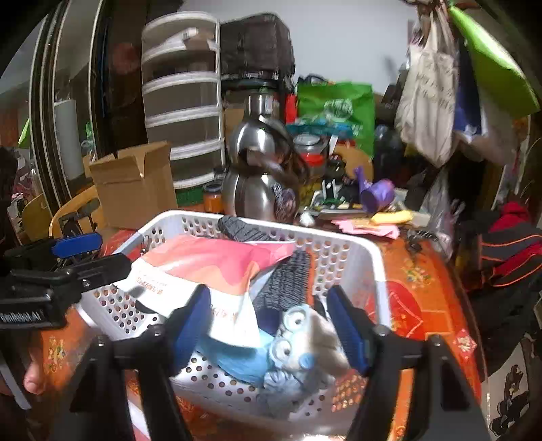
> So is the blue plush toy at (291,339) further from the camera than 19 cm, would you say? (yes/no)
no
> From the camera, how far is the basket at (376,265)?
around 19 cm
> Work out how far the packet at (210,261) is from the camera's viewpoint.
around 18 cm
